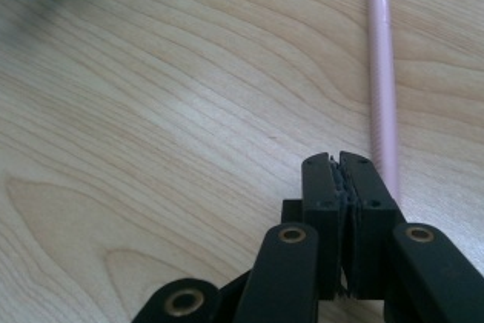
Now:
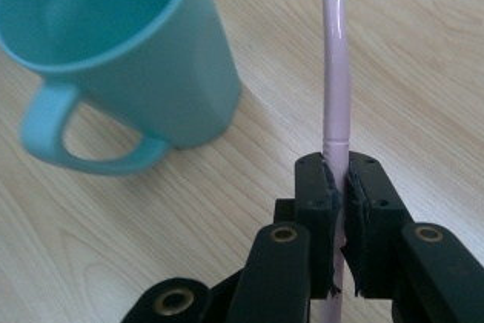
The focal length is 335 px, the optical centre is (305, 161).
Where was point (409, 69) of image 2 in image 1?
out of view
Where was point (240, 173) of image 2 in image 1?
[153, 1]
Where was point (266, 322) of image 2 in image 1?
on the gripper
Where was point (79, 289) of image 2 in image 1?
out of view
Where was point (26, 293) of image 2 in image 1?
out of view
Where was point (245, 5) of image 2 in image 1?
out of view
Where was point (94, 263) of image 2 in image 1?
out of view
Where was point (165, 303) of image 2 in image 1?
on the gripper
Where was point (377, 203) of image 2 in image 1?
on the gripper
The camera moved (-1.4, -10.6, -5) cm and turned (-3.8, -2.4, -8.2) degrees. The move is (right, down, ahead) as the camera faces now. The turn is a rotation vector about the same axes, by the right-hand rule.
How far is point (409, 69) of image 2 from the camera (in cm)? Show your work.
In image 1: out of view, so can't triangulate
Depth ≈ 22.2 cm
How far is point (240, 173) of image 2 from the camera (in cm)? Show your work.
In image 1: (153, 1)
Lens distortion: small
Corrected for the turn = (153, 1) rotated by (3.8, 2.4, 8.2) degrees = (191, -44)
Shift in y = -44 − 173 = -217 px
Pixels from centre = -44 − 161 = -205 px
Depth = (focal length × move down − pixels from centre × move ahead) ÷ shift = (335 × (-10.6) − (-205) × (-5)) ÷ (-217) = (-3551 − 1025) ÷ (-217) = -4576 ÷ (-217) = 21.1 cm
